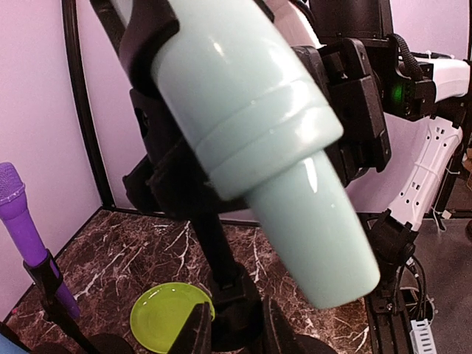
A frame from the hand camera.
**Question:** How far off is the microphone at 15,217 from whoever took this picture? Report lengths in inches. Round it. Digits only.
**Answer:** 8

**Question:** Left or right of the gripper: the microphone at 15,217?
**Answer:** left

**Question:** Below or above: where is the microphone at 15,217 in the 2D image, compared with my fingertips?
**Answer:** above

